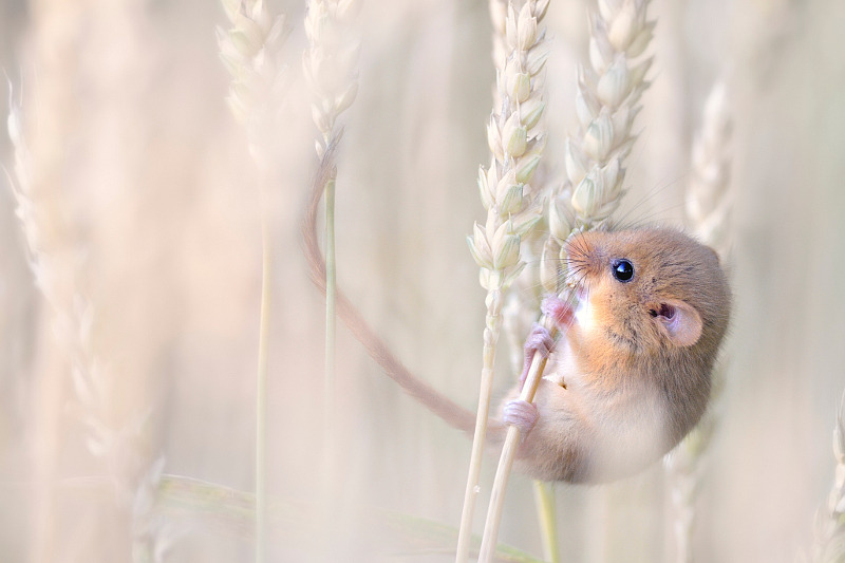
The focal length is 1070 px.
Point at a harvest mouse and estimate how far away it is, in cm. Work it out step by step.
Pixel: (597, 354)
Edges: (350, 329), (714, 357)
Apparent size = sqrt((714 - 350)^2 + (357 - 329)^2) = 365 px
Real size ≈ 4.9 cm
Depth = focal length * real size / apparent size = 1070 * 4.9 / 365 = 14.4 cm
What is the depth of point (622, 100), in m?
0.107
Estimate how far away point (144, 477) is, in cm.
10.1
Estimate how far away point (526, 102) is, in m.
0.098
